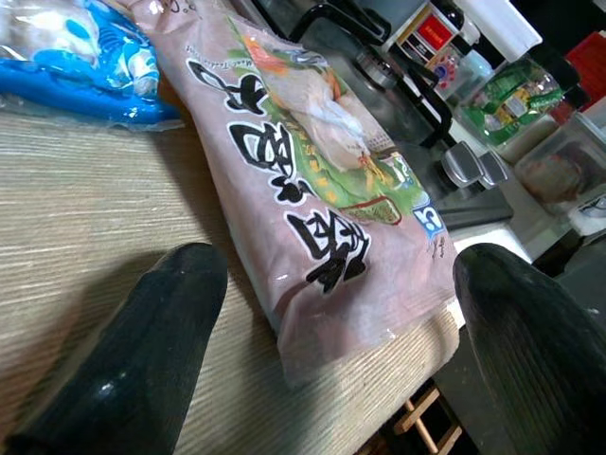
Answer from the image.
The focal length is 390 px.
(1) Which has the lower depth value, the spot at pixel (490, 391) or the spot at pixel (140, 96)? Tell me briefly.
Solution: The spot at pixel (490, 391), I think.
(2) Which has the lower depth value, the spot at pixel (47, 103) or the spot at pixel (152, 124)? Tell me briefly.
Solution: The spot at pixel (47, 103), I think.
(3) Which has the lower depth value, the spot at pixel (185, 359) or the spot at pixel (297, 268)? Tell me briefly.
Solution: The spot at pixel (185, 359), I think.
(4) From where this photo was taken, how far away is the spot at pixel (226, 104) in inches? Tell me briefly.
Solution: 5.2 in or so.
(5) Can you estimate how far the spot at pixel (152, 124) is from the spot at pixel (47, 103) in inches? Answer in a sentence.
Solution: I get 1.2 in.
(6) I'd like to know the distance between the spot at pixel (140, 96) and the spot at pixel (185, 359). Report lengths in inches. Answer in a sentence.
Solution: I'd say 3.5 in.
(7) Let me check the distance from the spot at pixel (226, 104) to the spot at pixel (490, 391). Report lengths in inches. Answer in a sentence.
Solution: It's about 4.5 in.
